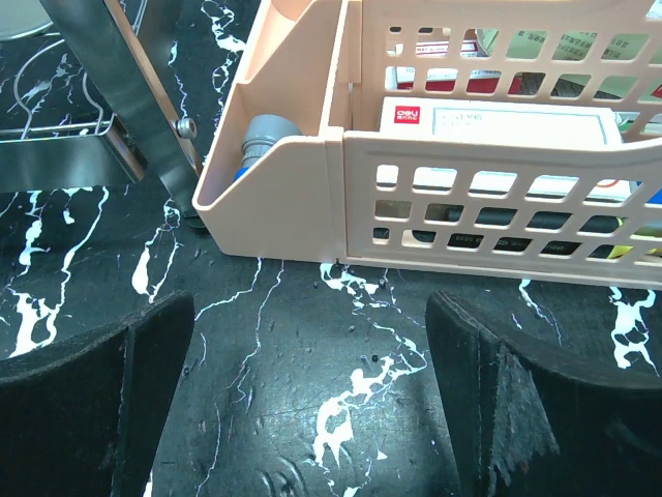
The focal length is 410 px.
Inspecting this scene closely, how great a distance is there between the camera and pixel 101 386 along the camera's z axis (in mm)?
86

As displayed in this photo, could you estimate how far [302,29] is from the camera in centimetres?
18.3

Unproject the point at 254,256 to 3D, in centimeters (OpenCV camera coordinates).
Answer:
(-4.0, 0.2, 21.2)

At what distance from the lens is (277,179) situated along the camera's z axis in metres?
0.152

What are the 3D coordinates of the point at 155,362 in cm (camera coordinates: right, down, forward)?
(-5.0, 3.1, 11.4)

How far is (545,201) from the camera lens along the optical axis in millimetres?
149

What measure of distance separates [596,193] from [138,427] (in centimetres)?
16.7

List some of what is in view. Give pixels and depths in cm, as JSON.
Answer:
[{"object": "grey cylinder", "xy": [263, 139], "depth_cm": 21.0}]

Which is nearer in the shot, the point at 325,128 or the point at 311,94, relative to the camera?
the point at 325,128

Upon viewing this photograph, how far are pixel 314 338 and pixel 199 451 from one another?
0.069 metres

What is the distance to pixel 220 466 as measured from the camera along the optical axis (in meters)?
0.168

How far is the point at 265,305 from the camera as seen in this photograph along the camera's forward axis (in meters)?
0.201

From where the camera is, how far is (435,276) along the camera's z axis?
8.00 inches

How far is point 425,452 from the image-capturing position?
16.6cm

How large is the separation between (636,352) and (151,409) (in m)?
0.199

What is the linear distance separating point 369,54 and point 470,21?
46 mm

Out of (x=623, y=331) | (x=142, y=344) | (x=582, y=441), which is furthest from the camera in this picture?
(x=623, y=331)

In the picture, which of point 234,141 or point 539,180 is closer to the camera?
point 539,180
